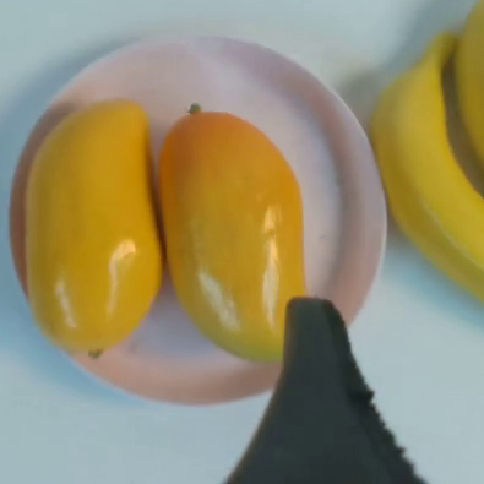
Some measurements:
1. Quick check: is the mango near (x=228, y=186) too wide for fingers that open to 50 millimeters? Return a boolean.
True
2. For the pink plate near (x=166, y=362) to reach the mango near (x=228, y=186), which vertical direction in the image does it need to move?
up
3. In which horizontal direction must the pink plate near (x=166, y=362) be translated to be centred in the frame?
right
